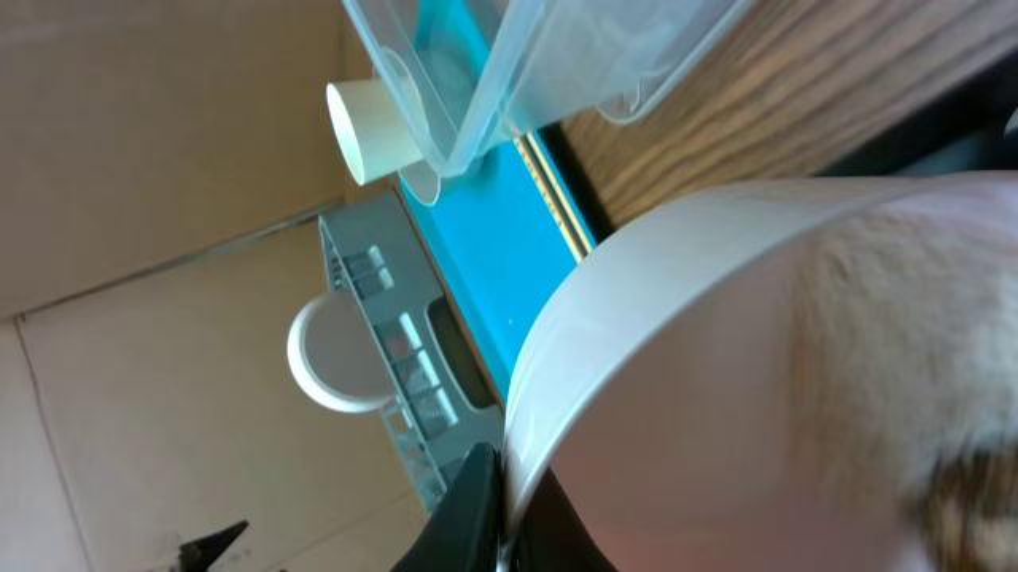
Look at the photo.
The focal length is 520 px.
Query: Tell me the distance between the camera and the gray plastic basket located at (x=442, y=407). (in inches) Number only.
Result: 25.2
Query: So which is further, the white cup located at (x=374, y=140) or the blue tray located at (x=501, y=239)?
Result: blue tray
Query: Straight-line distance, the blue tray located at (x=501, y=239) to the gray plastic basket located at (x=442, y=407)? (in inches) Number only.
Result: 11.4
